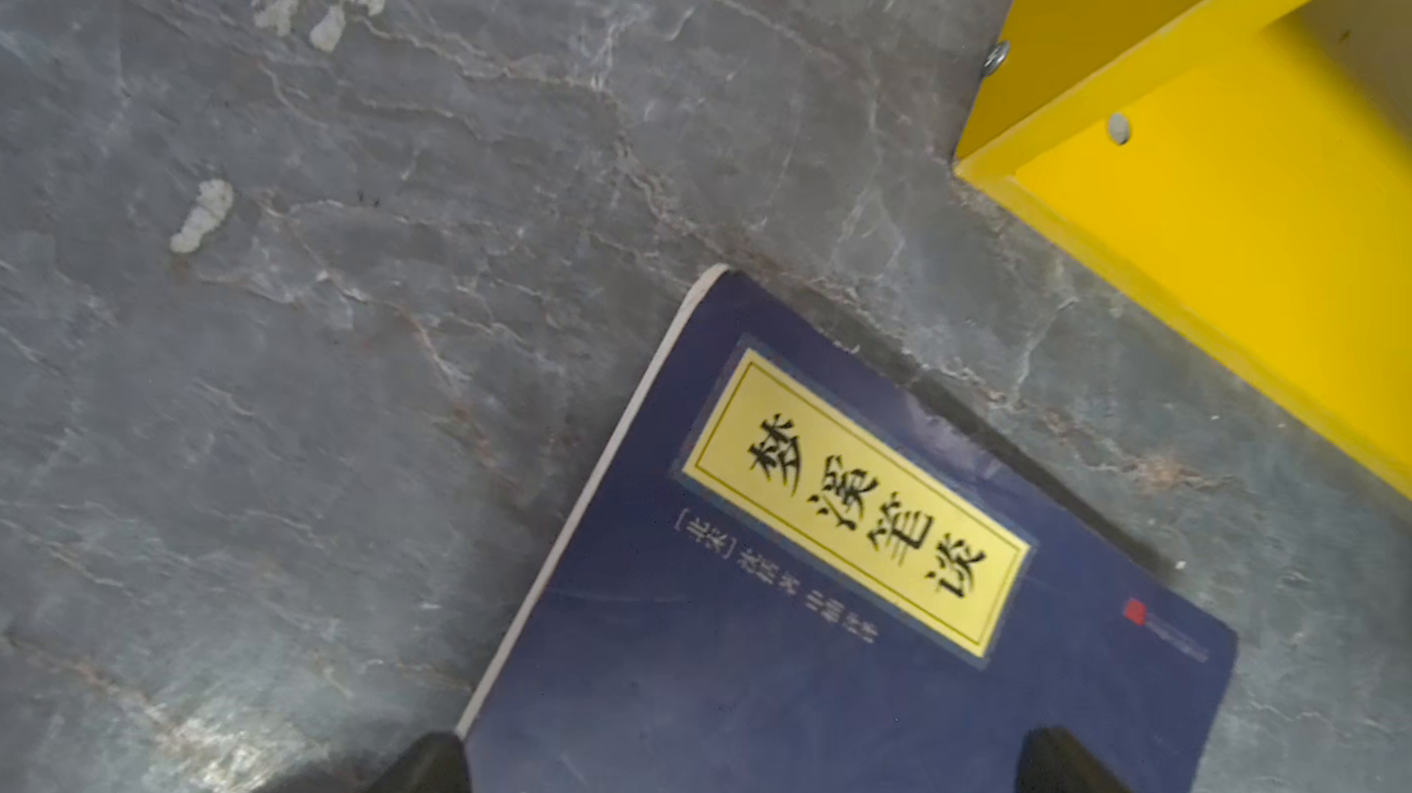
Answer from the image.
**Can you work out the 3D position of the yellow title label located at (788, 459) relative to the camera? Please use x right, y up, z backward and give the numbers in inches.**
[0.5, -0.5, -6.1]

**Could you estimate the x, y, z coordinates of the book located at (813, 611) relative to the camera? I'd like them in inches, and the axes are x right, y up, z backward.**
[0.7, -1.8, -6.0]

